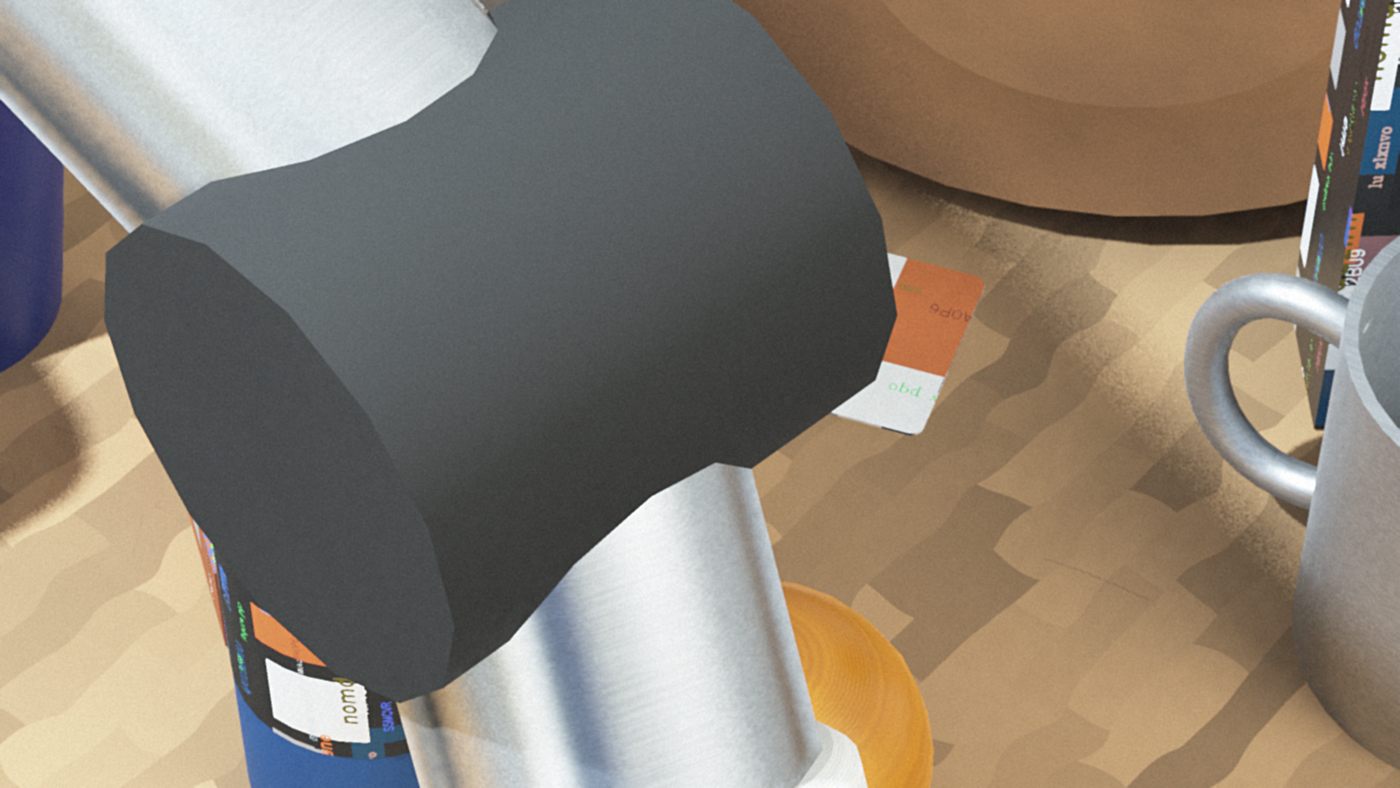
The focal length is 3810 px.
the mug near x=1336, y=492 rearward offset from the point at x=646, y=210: 31 cm.
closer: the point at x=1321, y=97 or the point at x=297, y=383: The point at x=297, y=383.
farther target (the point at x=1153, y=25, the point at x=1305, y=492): The point at x=1153, y=25.
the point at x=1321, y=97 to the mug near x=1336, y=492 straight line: 18 cm.
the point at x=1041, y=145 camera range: 94 cm.
